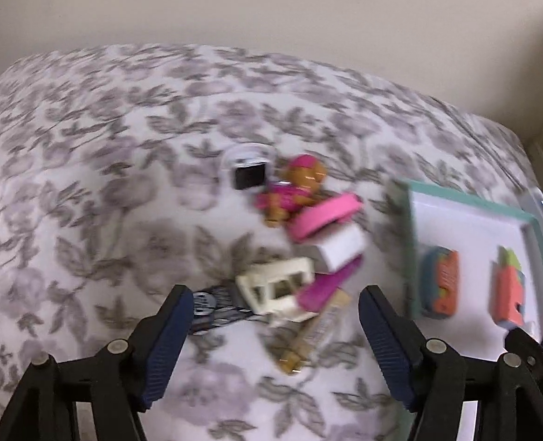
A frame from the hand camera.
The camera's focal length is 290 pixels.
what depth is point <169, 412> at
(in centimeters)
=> 17.3 centimeters
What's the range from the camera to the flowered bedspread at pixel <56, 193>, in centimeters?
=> 25.8 centimeters
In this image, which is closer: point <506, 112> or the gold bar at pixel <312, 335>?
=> the gold bar at pixel <312, 335>
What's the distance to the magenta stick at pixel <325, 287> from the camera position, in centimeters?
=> 21.3 centimeters
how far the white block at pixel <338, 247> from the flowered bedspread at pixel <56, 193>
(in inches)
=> 12.0 inches
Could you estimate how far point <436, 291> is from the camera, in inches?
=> 8.7 inches
